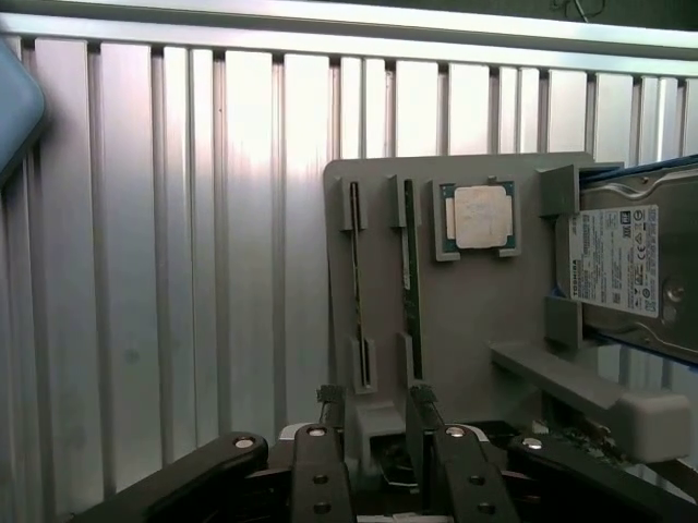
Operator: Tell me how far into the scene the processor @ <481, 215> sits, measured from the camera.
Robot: 30.0 centimeters
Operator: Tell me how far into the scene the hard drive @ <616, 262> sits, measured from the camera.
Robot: 25.8 centimeters
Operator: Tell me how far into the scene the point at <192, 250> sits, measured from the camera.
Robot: 29.4 centimeters
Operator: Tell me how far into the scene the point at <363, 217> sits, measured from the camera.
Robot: 28.0 centimeters
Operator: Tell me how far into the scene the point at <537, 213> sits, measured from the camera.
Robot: 32.0 centimeters
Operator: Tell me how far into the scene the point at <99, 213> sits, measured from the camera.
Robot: 28.5 centimeters
